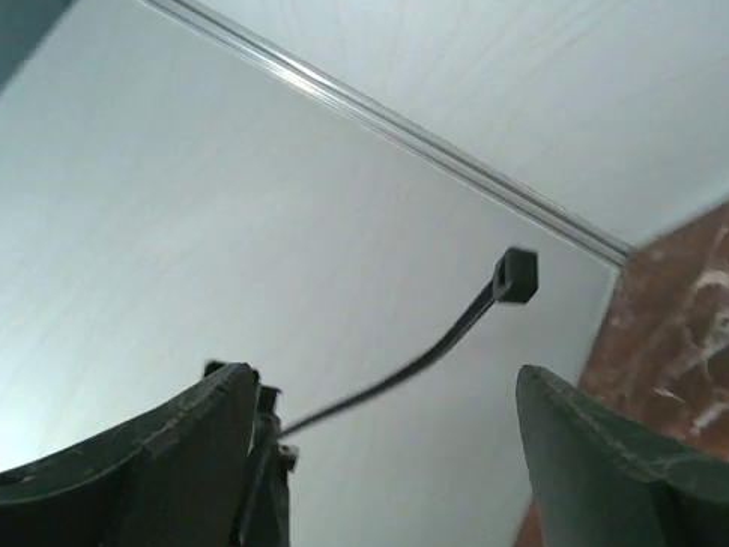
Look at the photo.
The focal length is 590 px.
Report the depth value at the spot at pixel <271, 57>. Answer: Its depth is about 93.2 centimeters.
Of the spot at pixel <385, 65> and the spot at pixel <674, 45>, which is a longer way from the camera? Answer: That would be the spot at pixel <385, 65>.
What is the distance between the camera and the spot at pixel <145, 56>? Answer: It's about 91.3 centimeters away.
Assess if the spot at pixel <680, 335> is at a larger distance from the camera than the spot at pixel <359, 540>. Answer: no
what is distance between the spot at pixel <385, 65> and the spot at pixel <359, 540> Answer: They're about 65.0 centimeters apart.
